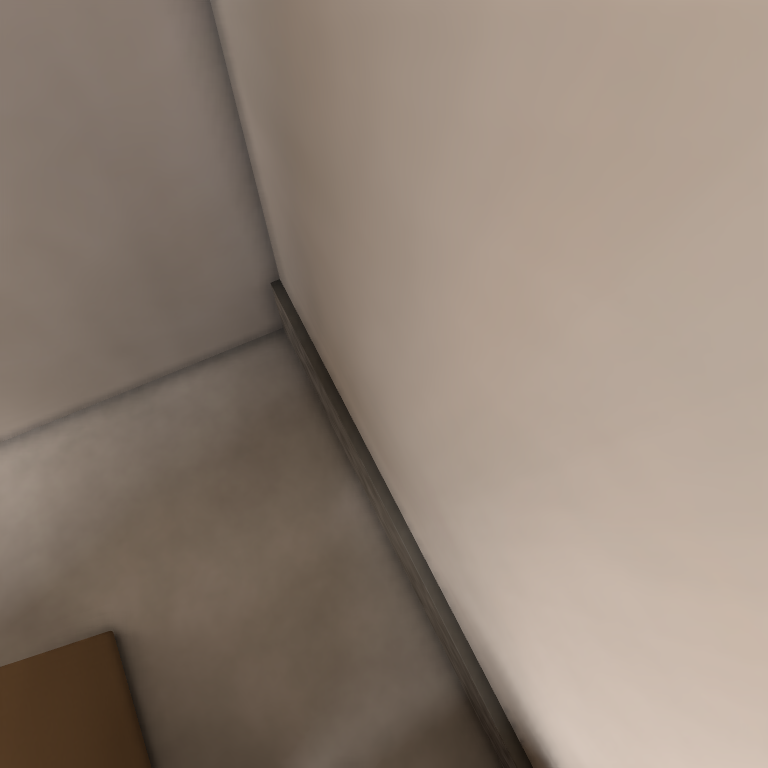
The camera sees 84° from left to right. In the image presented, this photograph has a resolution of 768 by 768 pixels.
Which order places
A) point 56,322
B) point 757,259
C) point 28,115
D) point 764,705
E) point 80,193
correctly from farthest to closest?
point 56,322, point 80,193, point 28,115, point 764,705, point 757,259

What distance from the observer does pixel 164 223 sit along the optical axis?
1.968ft

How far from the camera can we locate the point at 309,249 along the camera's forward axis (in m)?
0.479

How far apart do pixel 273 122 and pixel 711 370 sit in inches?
16.14

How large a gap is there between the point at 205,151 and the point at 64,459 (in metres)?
0.679

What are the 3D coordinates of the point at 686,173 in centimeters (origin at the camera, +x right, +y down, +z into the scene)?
(6.7, -4.7, 9.5)

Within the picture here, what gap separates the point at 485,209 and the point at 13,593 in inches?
40.06

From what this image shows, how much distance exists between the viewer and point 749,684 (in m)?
0.144

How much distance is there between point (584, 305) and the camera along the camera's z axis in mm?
139

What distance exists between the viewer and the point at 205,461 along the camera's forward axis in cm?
87.0

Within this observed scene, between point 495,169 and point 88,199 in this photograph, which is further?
point 88,199

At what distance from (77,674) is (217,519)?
11.42 inches

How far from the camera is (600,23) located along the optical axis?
0.098m

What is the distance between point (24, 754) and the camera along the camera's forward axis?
1.598 ft

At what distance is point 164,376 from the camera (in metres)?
0.929

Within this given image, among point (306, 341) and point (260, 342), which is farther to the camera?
point (260, 342)

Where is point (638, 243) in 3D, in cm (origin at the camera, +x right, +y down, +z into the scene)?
(6.7, -3.7, 11.3)

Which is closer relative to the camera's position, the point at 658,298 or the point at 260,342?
the point at 658,298

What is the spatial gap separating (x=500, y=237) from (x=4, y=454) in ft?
3.491

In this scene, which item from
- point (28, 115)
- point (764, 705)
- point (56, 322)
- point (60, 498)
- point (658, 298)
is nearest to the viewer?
point (658, 298)

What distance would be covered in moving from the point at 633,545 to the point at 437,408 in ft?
0.533

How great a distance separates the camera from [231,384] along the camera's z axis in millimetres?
934

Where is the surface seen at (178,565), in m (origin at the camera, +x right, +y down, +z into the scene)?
(-0.383, 0.338, 0.797)
